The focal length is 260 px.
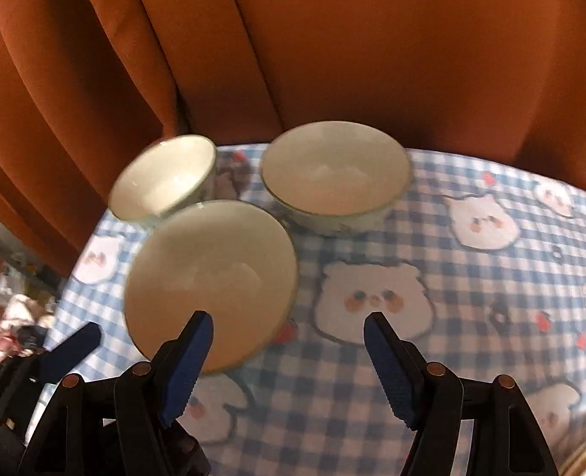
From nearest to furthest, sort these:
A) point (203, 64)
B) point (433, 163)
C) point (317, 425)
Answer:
1. point (317, 425)
2. point (203, 64)
3. point (433, 163)

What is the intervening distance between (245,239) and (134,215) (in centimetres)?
14.8

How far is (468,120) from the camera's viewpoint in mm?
254

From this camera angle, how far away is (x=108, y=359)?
19.8 centimetres

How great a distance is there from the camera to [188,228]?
0.641 feet

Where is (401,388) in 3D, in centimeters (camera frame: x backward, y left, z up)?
(-6.9, -3.6, -4.8)

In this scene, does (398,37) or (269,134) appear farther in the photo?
(269,134)

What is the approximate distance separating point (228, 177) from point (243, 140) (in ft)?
0.225

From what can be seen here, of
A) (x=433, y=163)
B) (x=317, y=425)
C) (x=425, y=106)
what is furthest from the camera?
(x=433, y=163)

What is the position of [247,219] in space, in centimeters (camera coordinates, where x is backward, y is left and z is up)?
(-18.9, 3.3, 1.3)

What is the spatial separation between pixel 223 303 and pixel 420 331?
0.159m

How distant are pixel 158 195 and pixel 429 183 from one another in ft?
1.051

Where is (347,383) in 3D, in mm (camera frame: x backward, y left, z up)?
(-173, -41, -109)

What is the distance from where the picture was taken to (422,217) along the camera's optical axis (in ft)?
0.822

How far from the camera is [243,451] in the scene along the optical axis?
0.486ft

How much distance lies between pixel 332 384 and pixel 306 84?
30.3cm

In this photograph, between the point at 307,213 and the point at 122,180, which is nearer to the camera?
the point at 307,213

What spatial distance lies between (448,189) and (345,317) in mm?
198

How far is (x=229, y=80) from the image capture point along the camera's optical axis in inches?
10.13

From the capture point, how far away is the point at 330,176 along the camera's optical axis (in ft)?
0.824

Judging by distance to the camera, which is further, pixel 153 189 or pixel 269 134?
pixel 269 134

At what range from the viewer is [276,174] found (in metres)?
0.224

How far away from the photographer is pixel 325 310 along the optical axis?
0.210 m
